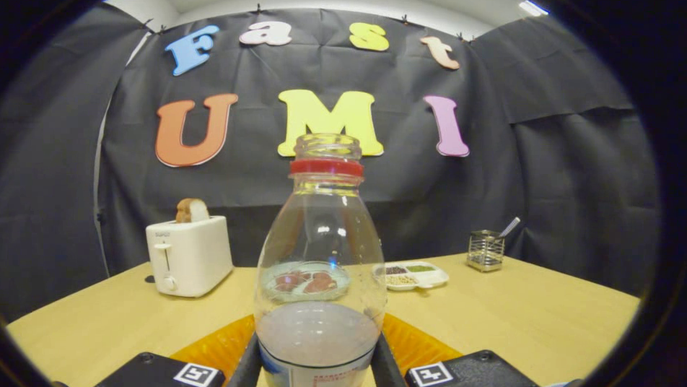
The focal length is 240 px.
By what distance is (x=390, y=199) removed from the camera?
2.439ft

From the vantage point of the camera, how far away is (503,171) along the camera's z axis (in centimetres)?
88.8

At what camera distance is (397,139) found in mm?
790

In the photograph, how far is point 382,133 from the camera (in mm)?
786

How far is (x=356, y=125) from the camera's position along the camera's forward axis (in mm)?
772

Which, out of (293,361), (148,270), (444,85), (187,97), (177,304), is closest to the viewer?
(293,361)

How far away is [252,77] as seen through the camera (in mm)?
733

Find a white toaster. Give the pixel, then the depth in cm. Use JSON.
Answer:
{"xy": [188, 254], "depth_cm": 33.9}

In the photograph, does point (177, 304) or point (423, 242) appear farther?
point (423, 242)

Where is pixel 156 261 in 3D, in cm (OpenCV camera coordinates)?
(-34.0, 13.2, 31.5)

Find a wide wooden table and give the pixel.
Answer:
[511,315]

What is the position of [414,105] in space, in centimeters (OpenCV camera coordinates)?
(28.3, -40.1, 84.0)

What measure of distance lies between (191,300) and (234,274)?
0.186 meters

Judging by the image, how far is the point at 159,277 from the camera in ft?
1.026

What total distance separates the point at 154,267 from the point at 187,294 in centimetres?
9.1

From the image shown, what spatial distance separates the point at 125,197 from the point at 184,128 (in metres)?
0.348

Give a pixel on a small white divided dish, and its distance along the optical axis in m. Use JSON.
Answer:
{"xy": [413, 276], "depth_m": 0.448}

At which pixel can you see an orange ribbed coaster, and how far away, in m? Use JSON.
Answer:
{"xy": [420, 348], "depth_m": 0.085}

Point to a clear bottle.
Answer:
[320, 294]

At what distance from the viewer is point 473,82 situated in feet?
3.090

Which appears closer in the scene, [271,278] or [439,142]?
[271,278]

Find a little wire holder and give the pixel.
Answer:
(486, 251)

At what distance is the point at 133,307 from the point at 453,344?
1.611ft
